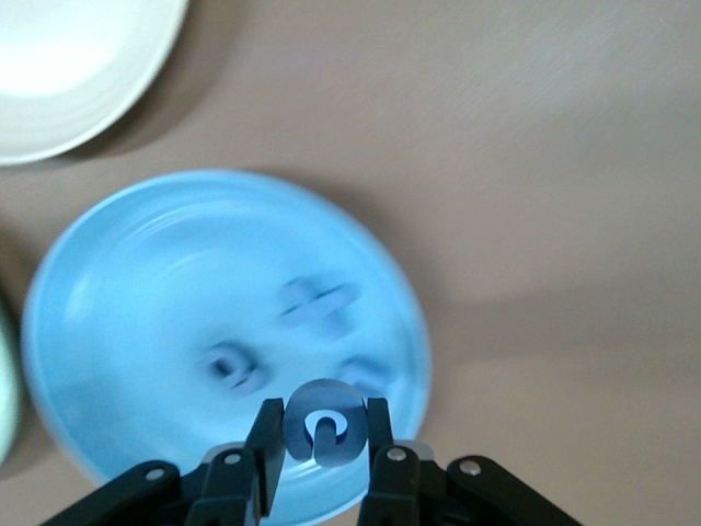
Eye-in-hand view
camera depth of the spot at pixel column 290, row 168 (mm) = 207
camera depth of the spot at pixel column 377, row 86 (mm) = 196
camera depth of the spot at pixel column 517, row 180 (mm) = 205
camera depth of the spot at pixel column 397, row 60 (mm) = 193
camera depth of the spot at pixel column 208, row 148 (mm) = 206
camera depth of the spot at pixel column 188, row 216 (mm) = 200
